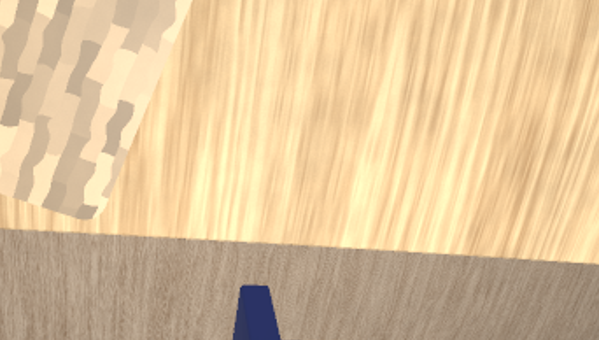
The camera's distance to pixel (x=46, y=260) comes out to 1.3 m.
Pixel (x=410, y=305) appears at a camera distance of 1.5 m.
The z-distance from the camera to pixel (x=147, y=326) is 1.4 m.
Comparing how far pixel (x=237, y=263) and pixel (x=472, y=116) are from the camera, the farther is pixel (x=237, y=263).
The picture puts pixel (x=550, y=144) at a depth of 0.4 m.
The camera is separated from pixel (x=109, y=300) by 1.3 m.
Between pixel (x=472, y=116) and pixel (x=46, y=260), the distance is 1.1 m.
